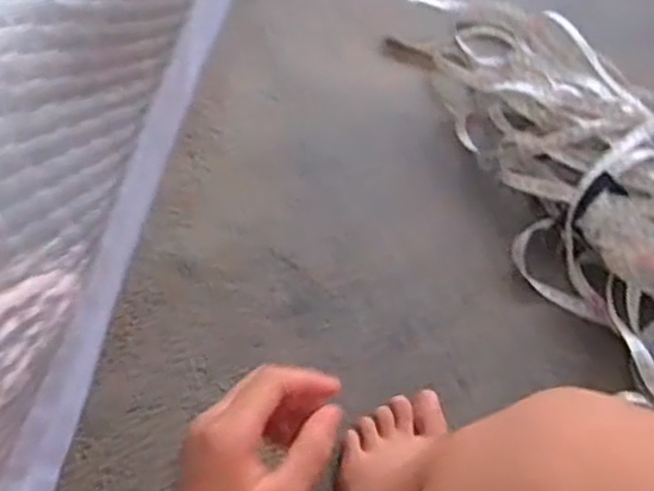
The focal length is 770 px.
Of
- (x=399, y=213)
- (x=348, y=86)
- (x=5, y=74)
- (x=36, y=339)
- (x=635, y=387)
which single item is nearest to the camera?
(x=5, y=74)

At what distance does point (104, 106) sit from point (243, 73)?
451 mm

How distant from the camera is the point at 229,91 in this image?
29.38 inches

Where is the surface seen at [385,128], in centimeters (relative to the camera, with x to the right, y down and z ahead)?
(5.5, -11.1, 72.6)

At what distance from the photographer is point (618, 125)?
0.662 meters

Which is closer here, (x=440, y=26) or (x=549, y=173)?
(x=549, y=173)

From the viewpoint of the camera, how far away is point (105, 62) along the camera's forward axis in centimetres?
31.7

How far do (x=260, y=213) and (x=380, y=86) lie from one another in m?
0.186

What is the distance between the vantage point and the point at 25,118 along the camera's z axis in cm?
26.7

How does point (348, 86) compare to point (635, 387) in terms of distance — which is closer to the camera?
point (635, 387)

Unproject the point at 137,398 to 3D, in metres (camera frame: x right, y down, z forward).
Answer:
(-0.144, 0.115, 0.588)

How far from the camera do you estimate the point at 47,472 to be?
1.135 feet

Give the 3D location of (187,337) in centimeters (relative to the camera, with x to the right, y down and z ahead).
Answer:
(-11.1, 7.3, 61.8)

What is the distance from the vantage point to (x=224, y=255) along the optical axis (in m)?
0.654

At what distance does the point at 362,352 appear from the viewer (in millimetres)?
634

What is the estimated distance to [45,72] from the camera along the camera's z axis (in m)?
0.276

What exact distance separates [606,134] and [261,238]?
308 millimetres

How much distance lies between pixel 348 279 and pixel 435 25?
1.033 ft

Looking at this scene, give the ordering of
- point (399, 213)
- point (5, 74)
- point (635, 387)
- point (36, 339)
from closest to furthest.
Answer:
point (5, 74), point (36, 339), point (635, 387), point (399, 213)

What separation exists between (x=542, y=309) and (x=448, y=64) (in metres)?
0.262

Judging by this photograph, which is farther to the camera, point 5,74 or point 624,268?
point 624,268

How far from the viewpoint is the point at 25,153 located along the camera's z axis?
0.269m

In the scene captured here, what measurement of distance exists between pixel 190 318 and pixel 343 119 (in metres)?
0.244
